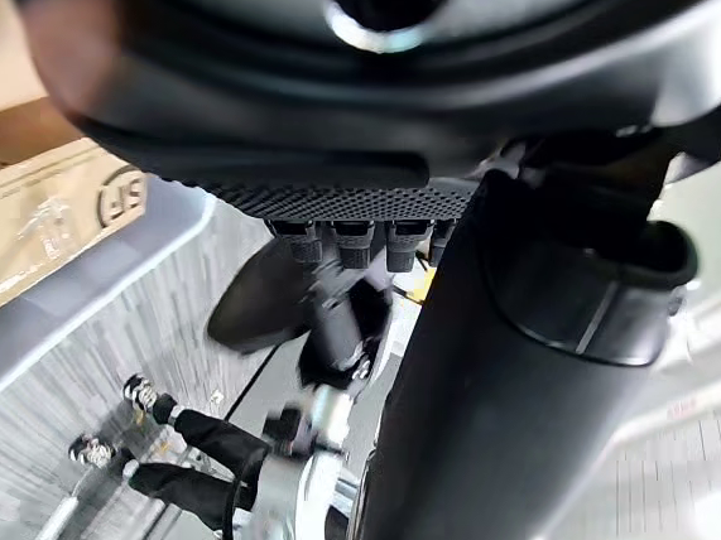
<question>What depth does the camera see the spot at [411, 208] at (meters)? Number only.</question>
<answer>0.098</answer>
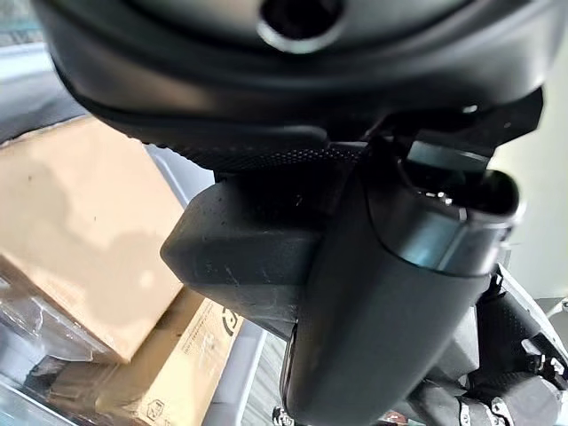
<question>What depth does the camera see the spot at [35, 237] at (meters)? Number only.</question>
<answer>0.290</answer>
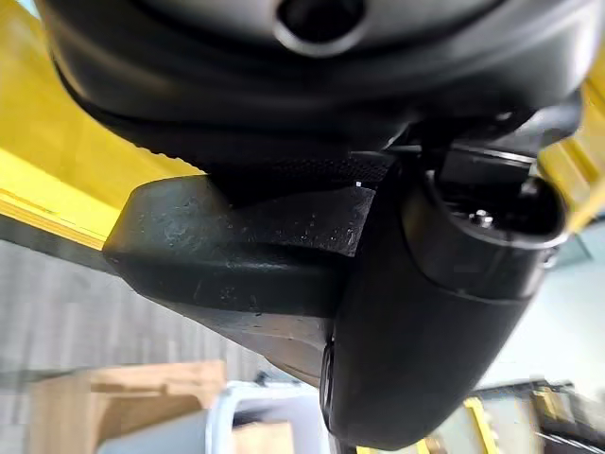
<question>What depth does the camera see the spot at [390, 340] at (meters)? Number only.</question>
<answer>0.073</answer>
